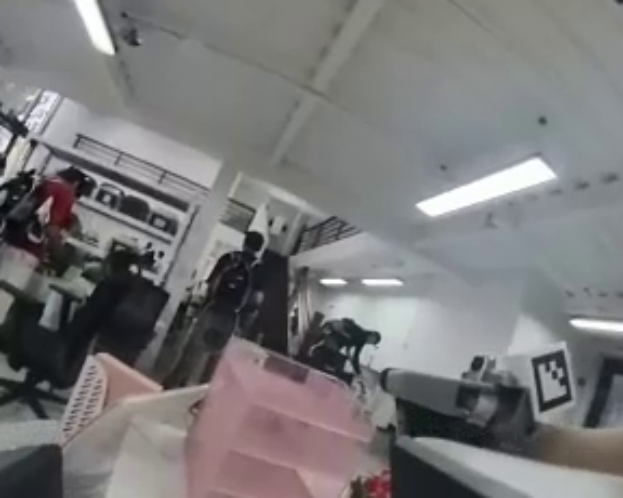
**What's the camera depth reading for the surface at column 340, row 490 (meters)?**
Approximately 0.48 meters

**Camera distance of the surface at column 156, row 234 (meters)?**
Approximately 2.97 meters

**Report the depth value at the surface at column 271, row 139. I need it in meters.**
Approximately 3.48 meters

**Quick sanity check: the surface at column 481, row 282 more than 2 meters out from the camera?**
Yes

